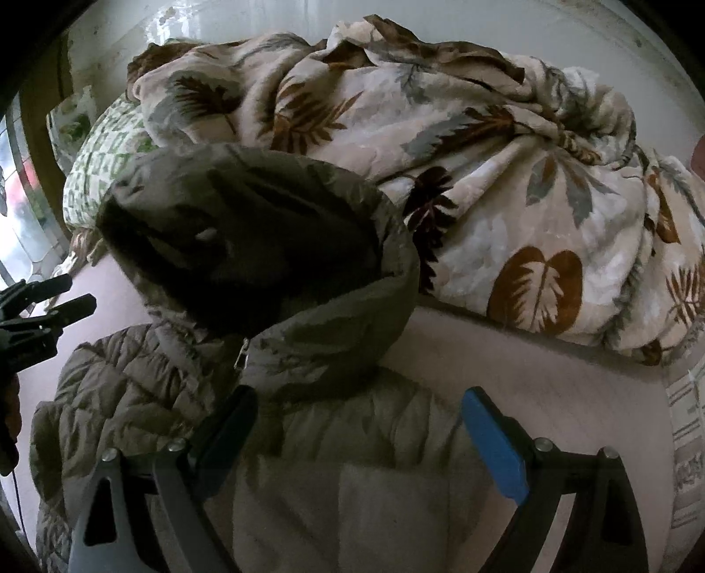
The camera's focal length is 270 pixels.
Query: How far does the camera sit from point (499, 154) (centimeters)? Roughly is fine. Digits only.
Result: 22
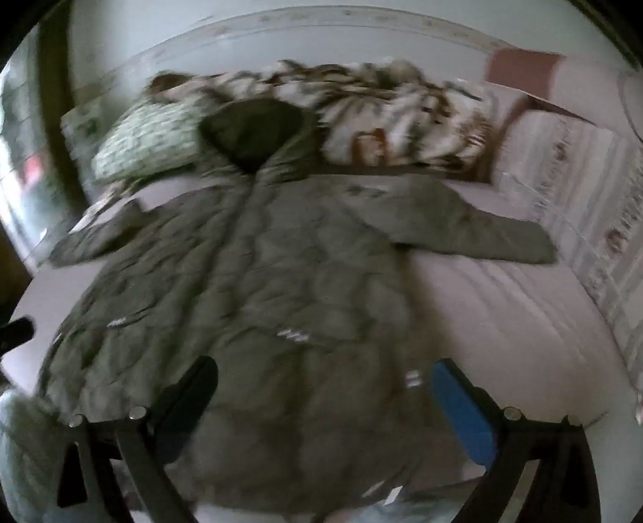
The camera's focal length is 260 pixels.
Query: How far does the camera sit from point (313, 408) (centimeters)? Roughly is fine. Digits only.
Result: 18
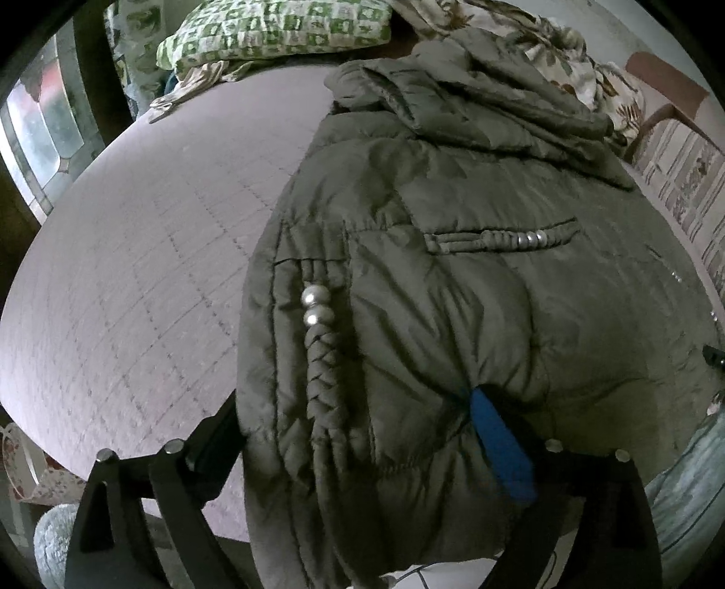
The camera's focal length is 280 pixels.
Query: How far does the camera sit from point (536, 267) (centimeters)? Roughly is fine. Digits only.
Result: 13
